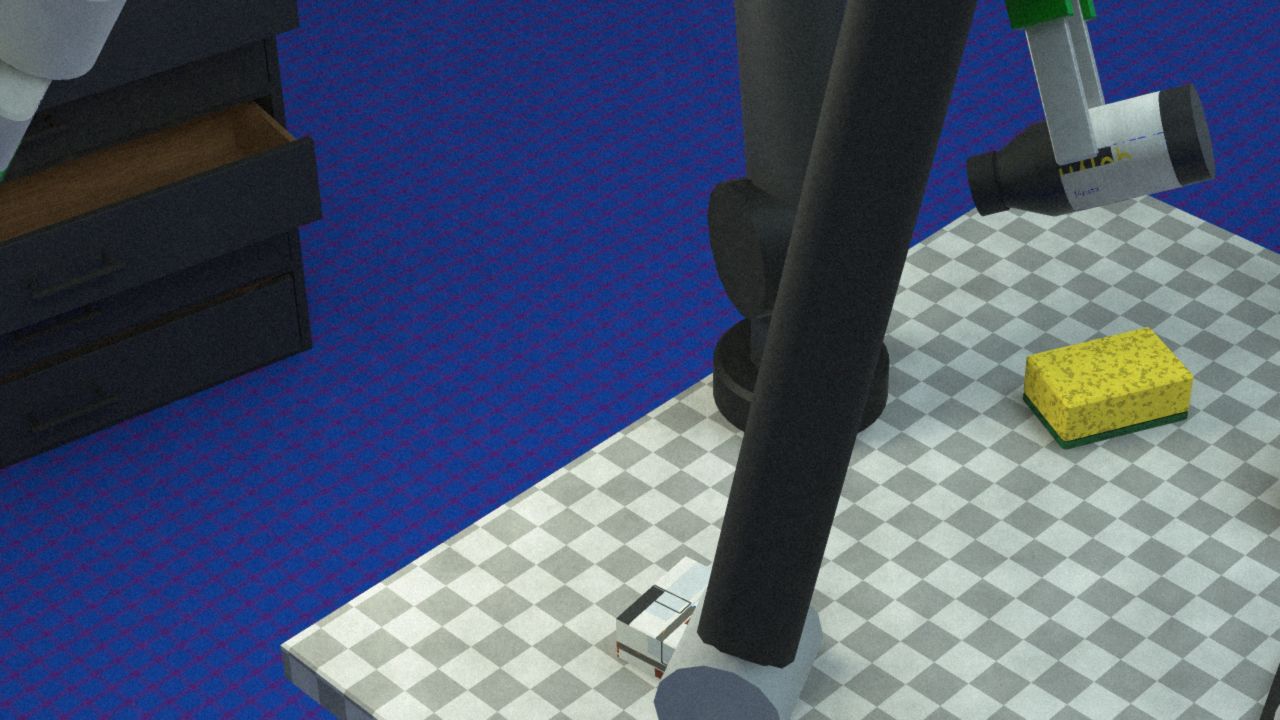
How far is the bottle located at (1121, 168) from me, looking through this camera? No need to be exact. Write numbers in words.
four feet
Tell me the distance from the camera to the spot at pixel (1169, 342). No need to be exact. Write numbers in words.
five feet
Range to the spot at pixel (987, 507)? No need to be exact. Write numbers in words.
five feet
